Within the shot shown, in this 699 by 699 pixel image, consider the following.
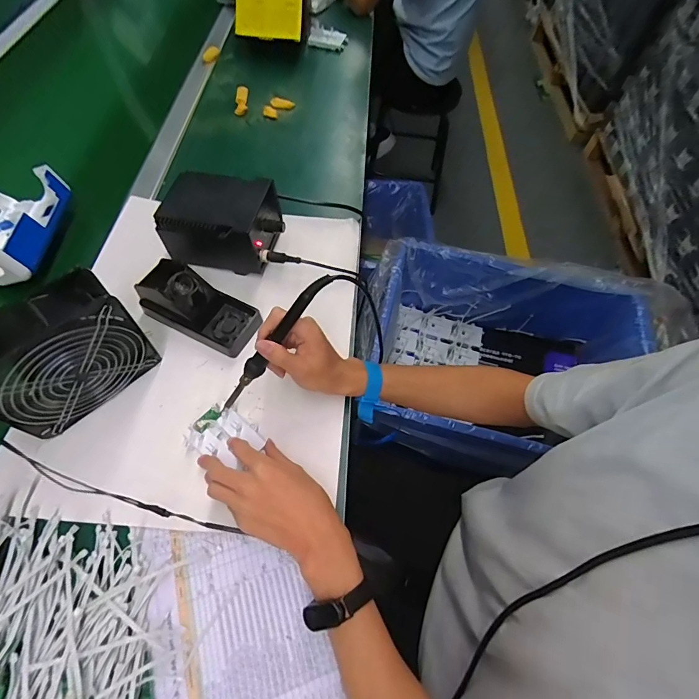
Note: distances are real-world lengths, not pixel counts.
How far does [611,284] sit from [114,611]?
91.0 cm

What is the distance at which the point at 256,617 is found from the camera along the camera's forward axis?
1.212ft

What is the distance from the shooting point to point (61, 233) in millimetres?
557

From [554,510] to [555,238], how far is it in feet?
4.49

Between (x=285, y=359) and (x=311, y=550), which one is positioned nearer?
(x=311, y=550)

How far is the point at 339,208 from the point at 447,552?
53.6 centimetres

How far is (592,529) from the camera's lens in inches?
11.55

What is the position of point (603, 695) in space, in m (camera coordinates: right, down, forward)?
(0.150, 0.205, 0.224)

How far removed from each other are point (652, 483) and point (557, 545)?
10.3 centimetres

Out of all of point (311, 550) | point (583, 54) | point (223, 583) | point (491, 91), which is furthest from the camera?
point (491, 91)

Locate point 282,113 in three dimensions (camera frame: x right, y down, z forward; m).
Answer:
(-0.132, -0.466, 0.747)

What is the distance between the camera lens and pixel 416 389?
45.9 centimetres

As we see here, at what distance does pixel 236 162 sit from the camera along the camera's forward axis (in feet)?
2.21

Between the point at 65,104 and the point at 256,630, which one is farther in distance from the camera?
the point at 65,104

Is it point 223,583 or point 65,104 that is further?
point 65,104

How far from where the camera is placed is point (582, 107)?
5.402ft

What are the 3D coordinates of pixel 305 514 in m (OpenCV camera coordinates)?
(-0.042, 0.155, 0.355)

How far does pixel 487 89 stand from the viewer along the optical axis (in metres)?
1.91

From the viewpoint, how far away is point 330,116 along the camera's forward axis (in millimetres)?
749

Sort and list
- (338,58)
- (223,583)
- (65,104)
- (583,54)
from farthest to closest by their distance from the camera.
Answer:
(583,54) → (65,104) → (338,58) → (223,583)

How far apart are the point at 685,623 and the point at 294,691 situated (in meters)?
0.32

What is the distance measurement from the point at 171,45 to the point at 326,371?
1.64m

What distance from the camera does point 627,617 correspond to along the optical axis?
9.26 inches
